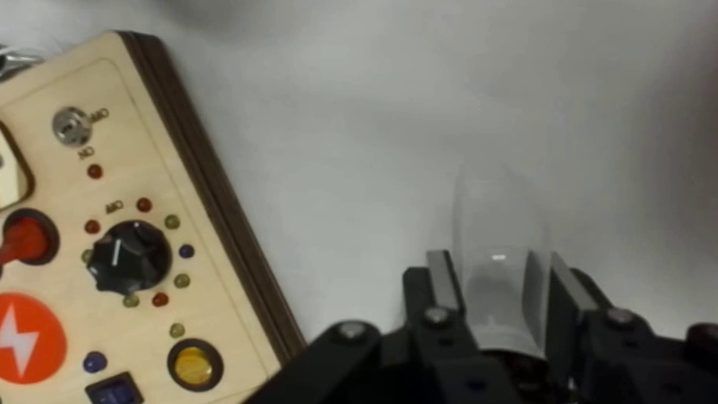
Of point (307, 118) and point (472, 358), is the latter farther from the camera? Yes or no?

No.

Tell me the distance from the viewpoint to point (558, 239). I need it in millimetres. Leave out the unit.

231

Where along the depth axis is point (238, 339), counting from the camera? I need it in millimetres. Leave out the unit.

232

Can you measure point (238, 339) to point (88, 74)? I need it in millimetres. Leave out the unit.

115

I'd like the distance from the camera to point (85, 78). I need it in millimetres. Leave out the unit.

217

